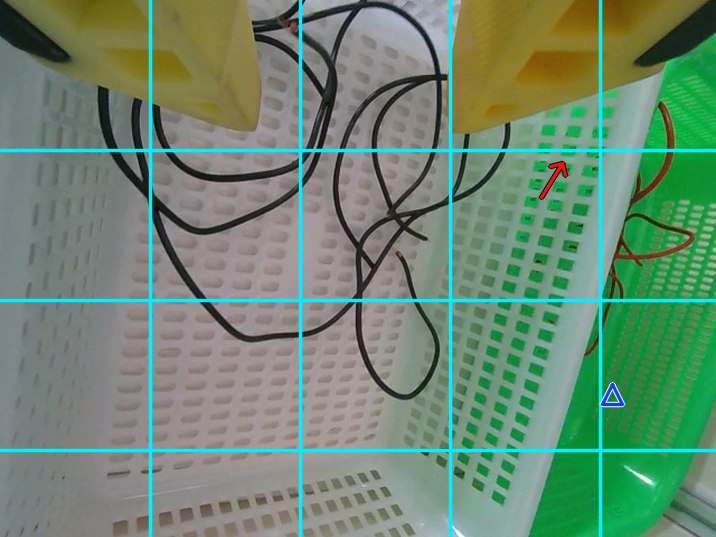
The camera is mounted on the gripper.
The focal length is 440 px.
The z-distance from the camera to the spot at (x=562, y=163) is 249 mm.
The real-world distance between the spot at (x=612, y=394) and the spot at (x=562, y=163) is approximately 320 mm.
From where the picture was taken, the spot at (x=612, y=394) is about 457 mm away.
